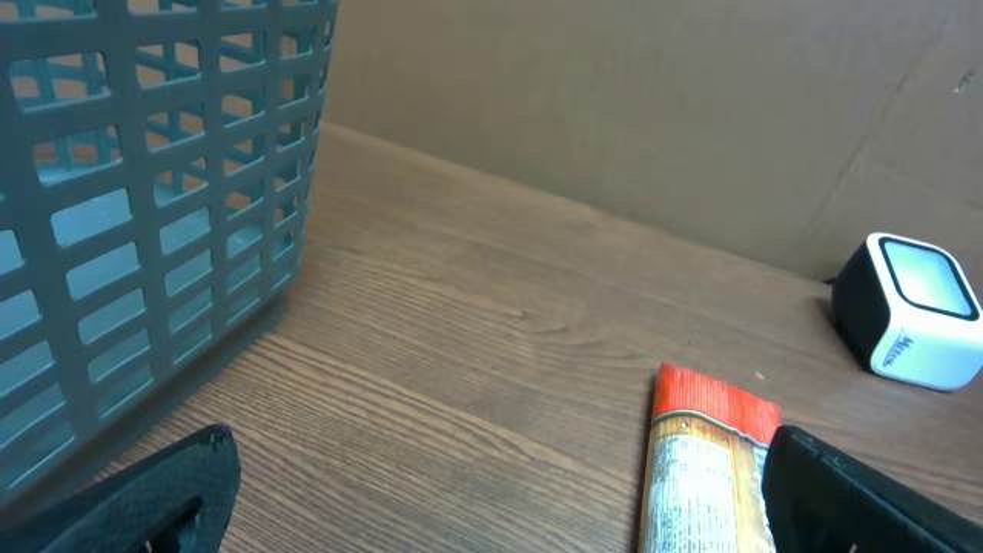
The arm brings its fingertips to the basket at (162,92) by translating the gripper 5 inches left, 2 inches up and 4 inches forward.
